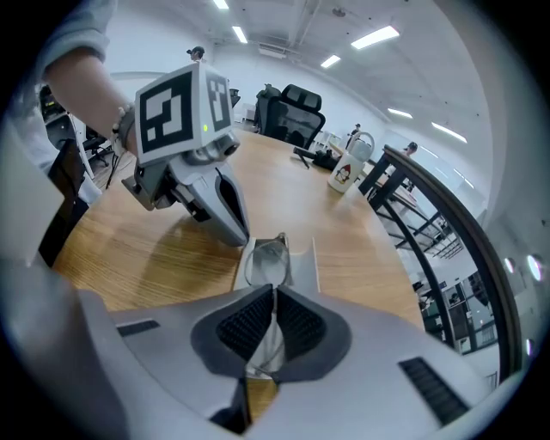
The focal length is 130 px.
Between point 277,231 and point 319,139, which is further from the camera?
point 319,139

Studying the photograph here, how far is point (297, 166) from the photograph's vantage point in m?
0.48

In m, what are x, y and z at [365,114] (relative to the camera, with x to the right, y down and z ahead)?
(3.317, -3.970, 3.460)

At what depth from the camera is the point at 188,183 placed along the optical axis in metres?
0.09

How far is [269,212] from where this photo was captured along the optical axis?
0.847ft

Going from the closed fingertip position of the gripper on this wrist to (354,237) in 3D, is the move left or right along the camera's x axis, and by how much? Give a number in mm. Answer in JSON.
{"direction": "right", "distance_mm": 200}

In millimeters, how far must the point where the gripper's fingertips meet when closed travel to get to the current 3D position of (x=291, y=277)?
85

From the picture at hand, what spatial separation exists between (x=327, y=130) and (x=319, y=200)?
5.21 meters

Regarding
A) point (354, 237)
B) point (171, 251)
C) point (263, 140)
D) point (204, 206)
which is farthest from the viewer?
point (263, 140)

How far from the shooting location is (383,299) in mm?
194

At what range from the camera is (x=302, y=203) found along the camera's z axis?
317 mm

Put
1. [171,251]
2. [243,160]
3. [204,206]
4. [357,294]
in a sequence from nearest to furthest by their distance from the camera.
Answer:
1. [204,206]
2. [171,251]
3. [357,294]
4. [243,160]

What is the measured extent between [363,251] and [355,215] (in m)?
0.14

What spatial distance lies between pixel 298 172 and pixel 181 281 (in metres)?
0.44

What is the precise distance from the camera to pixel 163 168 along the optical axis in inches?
2.93

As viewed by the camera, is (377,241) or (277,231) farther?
(377,241)

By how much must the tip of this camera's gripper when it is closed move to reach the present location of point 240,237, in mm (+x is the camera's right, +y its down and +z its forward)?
(-41, -30, 52)

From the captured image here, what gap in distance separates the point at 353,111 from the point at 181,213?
5955 mm

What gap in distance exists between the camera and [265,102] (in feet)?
3.54

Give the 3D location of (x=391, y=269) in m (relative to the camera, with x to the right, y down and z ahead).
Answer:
(0.300, 0.131, 0.260)

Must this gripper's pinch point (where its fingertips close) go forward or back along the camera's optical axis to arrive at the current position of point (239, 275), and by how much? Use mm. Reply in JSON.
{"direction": "forward", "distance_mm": 50}

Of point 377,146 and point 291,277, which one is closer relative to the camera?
point 291,277

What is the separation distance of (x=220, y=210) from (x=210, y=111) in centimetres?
9.1

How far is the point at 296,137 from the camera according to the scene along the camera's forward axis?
3.436 ft

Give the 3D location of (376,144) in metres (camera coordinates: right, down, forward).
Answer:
(4.055, -3.074, 4.038)

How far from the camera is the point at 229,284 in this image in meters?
0.15

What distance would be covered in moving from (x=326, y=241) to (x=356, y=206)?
25.8 cm
